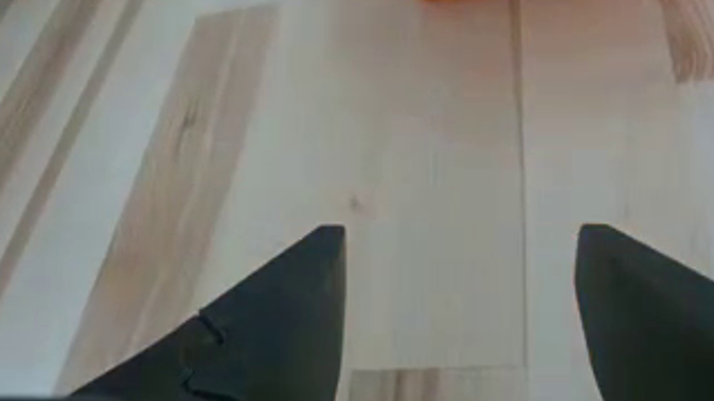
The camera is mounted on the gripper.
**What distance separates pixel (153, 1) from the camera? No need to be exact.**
32 centimeters

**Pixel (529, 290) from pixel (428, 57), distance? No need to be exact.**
9 centimeters

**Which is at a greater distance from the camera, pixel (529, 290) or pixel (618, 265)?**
Pixel (529, 290)

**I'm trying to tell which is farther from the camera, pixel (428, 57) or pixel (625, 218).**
Pixel (428, 57)

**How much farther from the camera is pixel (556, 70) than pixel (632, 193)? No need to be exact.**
3 centimeters

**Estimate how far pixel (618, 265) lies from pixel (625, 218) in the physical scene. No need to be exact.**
10 centimeters

